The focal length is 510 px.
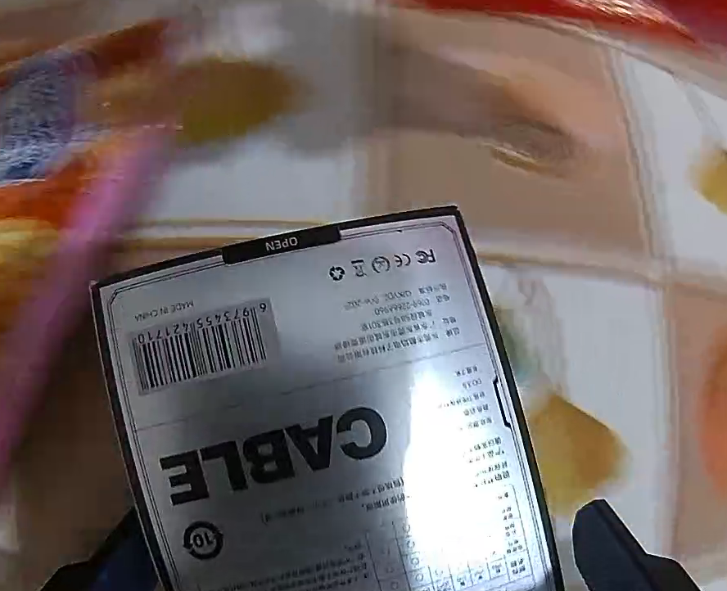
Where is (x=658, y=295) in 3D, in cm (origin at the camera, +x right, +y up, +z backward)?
(9.7, 0.3, -14.6)

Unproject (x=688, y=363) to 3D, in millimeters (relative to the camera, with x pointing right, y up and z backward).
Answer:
(108, -19, -141)

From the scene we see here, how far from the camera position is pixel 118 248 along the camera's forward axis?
12.6 centimetres

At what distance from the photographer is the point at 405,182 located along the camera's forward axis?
0.470ft

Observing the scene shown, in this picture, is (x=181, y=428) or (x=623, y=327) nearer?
(x=181, y=428)

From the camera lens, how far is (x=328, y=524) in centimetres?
8.3

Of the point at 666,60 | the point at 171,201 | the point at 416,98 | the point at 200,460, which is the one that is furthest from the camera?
the point at 666,60

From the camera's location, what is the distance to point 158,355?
0.09m

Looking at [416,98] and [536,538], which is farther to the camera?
[416,98]

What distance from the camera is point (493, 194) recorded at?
0.15m

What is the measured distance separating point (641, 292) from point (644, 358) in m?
0.02

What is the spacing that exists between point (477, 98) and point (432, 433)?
116mm

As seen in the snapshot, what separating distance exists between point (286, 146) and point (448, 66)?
0.208 ft

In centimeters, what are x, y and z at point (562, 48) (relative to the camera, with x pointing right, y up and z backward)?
(7.6, 10.0, -17.0)

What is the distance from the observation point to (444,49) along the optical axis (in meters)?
0.16

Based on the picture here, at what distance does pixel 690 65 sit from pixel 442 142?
0.15m

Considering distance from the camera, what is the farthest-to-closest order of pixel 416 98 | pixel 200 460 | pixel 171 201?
pixel 416 98, pixel 171 201, pixel 200 460

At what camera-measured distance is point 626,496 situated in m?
0.13

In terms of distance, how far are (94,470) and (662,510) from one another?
16.3cm

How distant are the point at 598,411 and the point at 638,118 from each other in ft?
0.38

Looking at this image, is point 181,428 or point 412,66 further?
point 412,66

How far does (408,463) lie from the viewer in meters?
0.09

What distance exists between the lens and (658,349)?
140 mm
